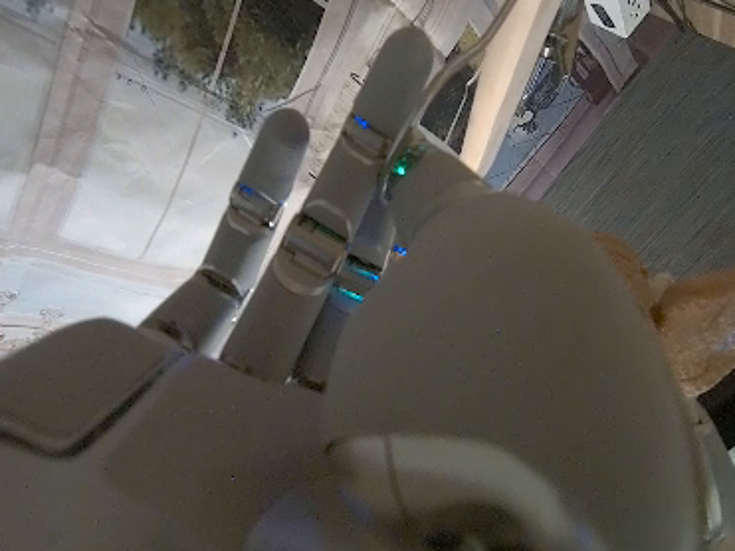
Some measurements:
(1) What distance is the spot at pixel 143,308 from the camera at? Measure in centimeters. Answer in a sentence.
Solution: The spot at pixel 143,308 has a depth from the camera of 50.8 centimeters.
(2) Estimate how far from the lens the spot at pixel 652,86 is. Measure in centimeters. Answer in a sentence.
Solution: The spot at pixel 652,86 has a depth from the camera of 175.2 centimeters.
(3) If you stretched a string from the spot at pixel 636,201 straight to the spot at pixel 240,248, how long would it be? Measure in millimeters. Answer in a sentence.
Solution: Measured point to point, the spot at pixel 636,201 and the spot at pixel 240,248 are 1944 millimeters apart.
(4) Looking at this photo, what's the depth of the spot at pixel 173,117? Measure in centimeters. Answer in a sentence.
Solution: The estimated depth of the spot at pixel 173,117 from the camera is 37.7 centimeters.
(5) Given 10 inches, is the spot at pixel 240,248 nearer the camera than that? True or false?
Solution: True.
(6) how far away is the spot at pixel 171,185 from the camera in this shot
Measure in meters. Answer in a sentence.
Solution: The spot at pixel 171,185 appears at a camera distance of 0.405 meters.
